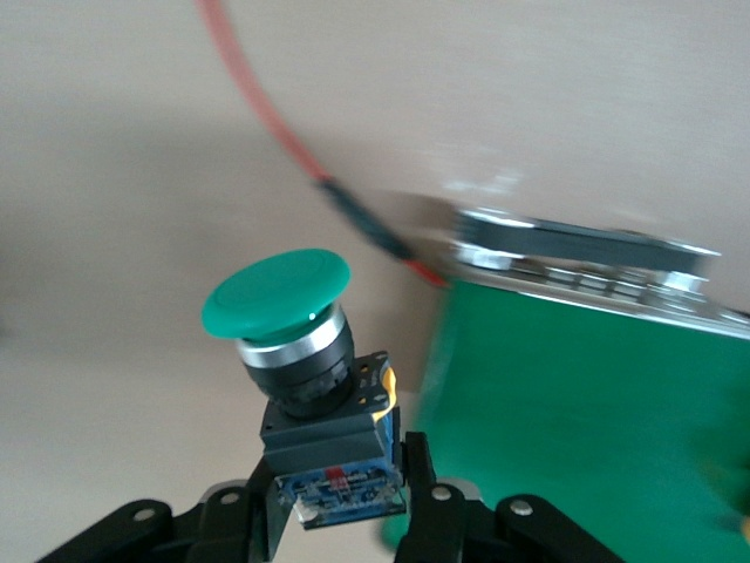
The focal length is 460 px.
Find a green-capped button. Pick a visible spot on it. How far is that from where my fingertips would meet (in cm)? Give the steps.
Where the fingertips would meet: pixel (350, 458), depth ≈ 16.4 cm
Green-capped button: pixel (277, 296), depth ≈ 10.6 cm
Forward = object depth − fingertip depth = 10.6 − 16.4 = -5.8 cm
Right of the fingertips ≈ -1.3 cm
Down from the fingertips ≈ -6.0 cm
Total distance = √(forward² + right² + down²) = √((-5.8)² + (-1.3)² + (-6.0)²) = 8.4 cm
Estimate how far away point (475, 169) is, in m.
0.230
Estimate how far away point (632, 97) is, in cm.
21.6
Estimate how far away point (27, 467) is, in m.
0.304
